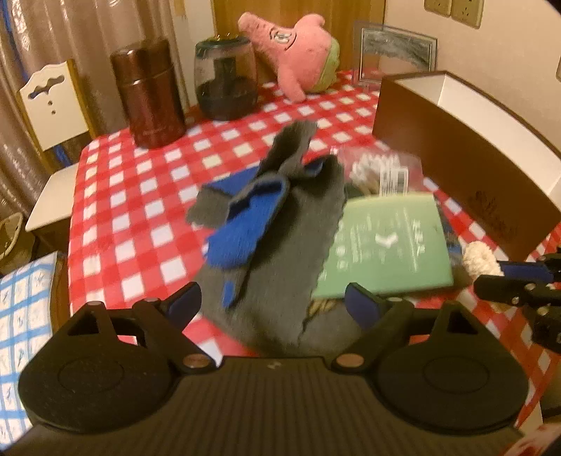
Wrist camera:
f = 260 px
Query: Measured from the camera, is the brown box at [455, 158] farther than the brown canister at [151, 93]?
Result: no
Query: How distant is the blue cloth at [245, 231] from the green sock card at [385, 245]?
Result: 123 millimeters
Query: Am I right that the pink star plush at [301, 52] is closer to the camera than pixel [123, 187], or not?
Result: no
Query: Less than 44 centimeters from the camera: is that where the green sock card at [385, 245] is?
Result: yes
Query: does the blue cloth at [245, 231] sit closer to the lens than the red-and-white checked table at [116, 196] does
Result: yes
